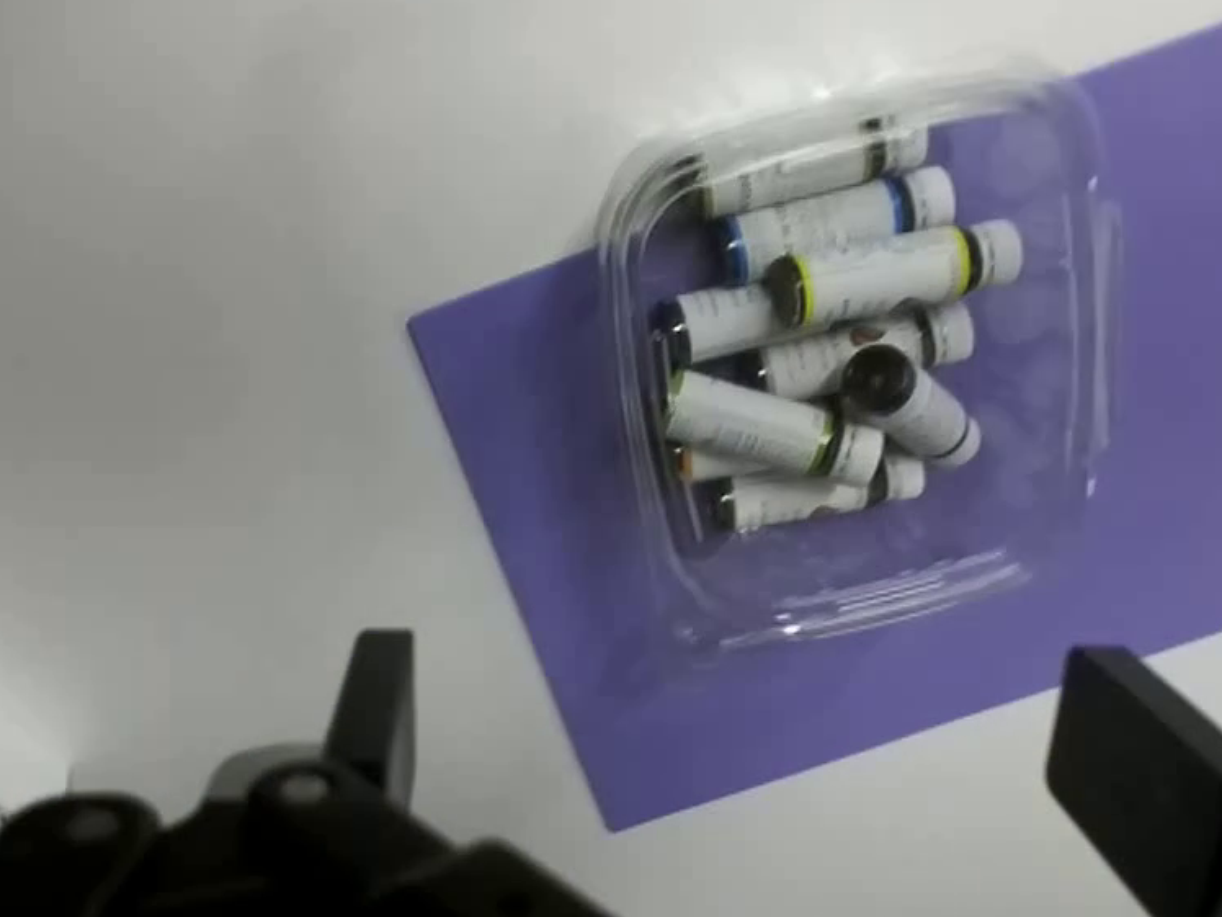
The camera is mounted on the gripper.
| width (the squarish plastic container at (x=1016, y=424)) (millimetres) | 189 |
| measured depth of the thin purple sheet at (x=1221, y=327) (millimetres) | 460 |
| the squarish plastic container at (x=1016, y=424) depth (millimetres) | 467 |
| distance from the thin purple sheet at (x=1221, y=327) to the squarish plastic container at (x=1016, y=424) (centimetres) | 8.4 |
